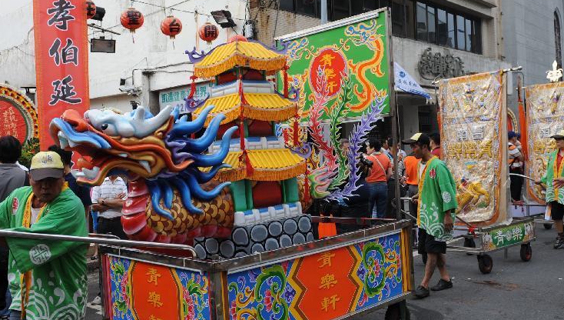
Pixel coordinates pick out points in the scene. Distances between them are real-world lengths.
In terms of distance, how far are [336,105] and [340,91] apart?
14 cm

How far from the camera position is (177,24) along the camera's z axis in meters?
11.1

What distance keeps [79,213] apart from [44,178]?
0.29m

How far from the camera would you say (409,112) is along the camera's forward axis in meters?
18.1

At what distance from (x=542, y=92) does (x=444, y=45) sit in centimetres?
855

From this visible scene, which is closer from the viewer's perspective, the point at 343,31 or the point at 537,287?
the point at 343,31

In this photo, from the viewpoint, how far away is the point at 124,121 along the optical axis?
3.38 meters

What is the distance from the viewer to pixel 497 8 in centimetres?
2070

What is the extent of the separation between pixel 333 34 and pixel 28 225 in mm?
3246

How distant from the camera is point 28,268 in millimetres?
2799

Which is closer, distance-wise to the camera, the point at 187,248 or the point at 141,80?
the point at 187,248

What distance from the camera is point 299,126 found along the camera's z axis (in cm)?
509

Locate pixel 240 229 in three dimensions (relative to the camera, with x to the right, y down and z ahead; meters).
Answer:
(-0.30, 0.51, 3.88)

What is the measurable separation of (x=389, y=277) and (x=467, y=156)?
14.8 feet

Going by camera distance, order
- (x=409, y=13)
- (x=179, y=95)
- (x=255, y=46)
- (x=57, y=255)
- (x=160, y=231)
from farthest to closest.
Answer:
1. (x=409, y=13)
2. (x=179, y=95)
3. (x=255, y=46)
4. (x=160, y=231)
5. (x=57, y=255)

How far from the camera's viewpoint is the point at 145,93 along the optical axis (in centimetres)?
1433

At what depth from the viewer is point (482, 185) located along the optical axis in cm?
799

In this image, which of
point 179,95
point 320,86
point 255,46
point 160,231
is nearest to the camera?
point 160,231

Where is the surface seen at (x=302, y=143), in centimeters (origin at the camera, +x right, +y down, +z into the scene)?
(18, -15, 477)

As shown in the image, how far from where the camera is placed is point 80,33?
809 centimetres

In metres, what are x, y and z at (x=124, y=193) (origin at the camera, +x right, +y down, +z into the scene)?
(-1.67, 0.35, 5.58)

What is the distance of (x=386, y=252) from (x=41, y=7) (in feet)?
21.1
